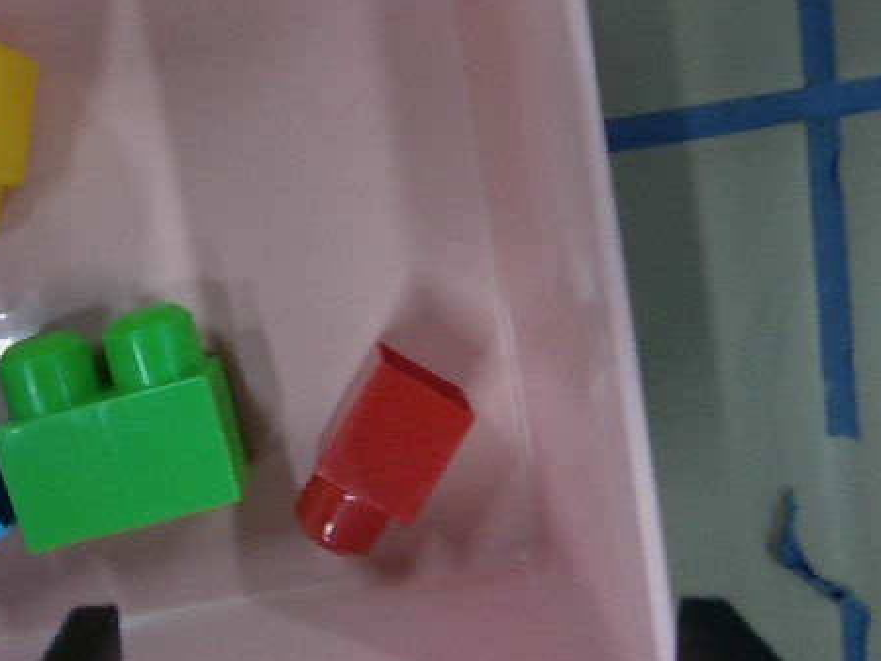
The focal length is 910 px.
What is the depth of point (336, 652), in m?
0.26
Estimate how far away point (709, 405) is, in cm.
28.5
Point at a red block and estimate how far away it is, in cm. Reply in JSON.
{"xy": [389, 454], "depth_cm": 26.4}
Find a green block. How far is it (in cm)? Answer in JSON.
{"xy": [101, 459], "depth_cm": 25.9}
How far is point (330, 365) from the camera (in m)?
0.28
